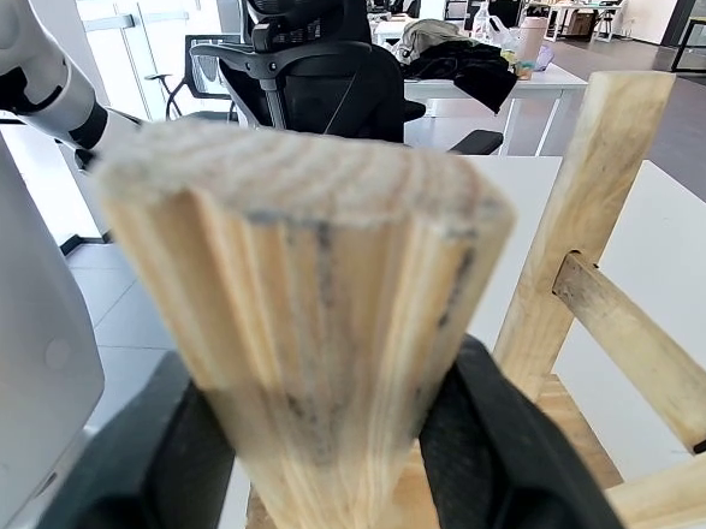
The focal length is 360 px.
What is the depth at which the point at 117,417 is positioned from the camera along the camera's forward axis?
2.28 inches

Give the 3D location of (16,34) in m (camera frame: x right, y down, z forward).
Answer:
(-0.243, -0.167, 0.259)

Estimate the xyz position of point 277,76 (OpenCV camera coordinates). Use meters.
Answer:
(-0.170, -0.417, 0.835)

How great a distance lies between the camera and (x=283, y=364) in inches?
2.40

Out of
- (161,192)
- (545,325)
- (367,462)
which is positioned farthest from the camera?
(545,325)

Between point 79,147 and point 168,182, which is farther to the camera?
point 79,147

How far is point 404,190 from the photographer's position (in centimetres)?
5.7

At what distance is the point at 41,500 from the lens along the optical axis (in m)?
0.242

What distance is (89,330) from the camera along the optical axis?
266mm

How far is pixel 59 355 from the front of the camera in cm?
23.1

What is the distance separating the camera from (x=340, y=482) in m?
0.082

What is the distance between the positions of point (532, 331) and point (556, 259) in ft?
0.156

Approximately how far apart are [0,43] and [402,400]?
361 mm

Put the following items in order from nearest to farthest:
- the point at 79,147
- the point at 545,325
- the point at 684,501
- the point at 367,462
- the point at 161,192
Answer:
the point at 161,192 < the point at 367,462 < the point at 684,501 < the point at 545,325 < the point at 79,147

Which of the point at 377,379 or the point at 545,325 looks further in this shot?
the point at 545,325

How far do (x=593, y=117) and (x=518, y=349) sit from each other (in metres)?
0.127

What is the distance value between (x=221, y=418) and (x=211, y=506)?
0.017 m

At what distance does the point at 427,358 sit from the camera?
0.211 feet

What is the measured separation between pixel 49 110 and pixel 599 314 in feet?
1.429

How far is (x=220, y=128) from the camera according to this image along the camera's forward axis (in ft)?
0.207

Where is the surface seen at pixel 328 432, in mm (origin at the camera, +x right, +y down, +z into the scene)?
(-5, 33, 70)

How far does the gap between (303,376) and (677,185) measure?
0.746 metres

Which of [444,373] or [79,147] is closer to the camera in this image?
[444,373]
